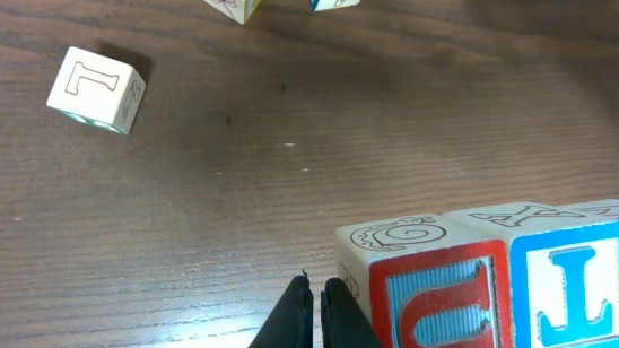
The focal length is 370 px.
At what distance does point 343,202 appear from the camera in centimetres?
22.3

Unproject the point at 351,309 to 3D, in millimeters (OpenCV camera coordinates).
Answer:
(9, 27, 74)

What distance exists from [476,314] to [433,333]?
1.2 centimetres

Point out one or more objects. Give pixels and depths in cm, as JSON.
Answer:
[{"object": "blue-faced block", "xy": [570, 295], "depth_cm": 9.0}, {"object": "pale cube", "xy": [97, 87], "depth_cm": 17.2}, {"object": "red-faced block", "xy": [442, 301], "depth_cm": 8.4}]

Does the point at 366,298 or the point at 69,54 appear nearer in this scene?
the point at 366,298

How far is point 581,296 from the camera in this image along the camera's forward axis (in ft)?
0.296

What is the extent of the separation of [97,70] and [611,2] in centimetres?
37.2

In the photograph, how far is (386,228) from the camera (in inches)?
4.26

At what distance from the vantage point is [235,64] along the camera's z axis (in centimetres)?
21.6

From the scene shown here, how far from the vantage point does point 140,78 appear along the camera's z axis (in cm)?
19.2

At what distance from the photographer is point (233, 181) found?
210 mm

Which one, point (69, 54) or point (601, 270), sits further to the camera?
point (69, 54)

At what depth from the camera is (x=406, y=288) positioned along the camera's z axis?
83 millimetres

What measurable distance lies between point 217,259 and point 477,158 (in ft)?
0.587

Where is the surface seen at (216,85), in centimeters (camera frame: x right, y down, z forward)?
(-5.4, -5.1, 21.3)

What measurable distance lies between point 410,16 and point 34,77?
22.6 cm

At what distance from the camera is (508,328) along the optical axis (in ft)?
0.287
